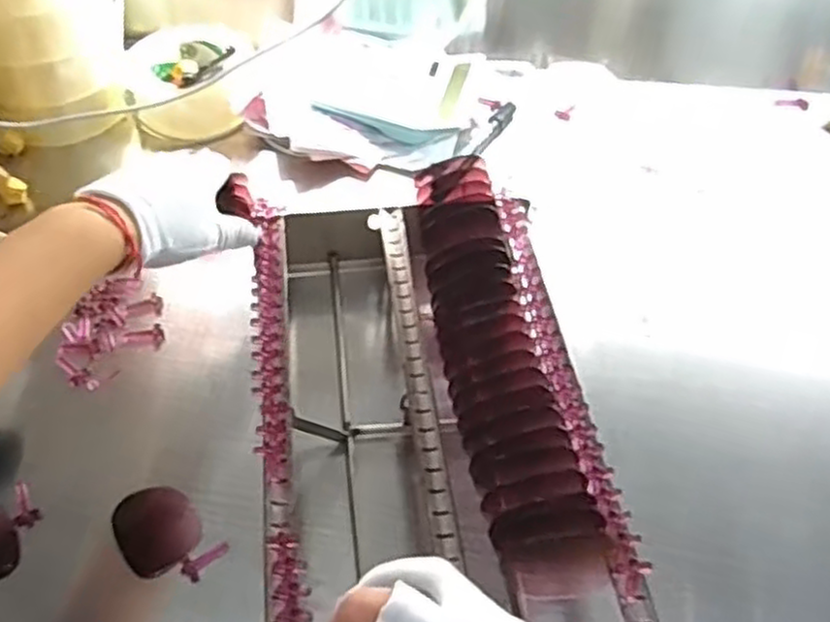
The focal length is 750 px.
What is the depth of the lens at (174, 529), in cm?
45.4
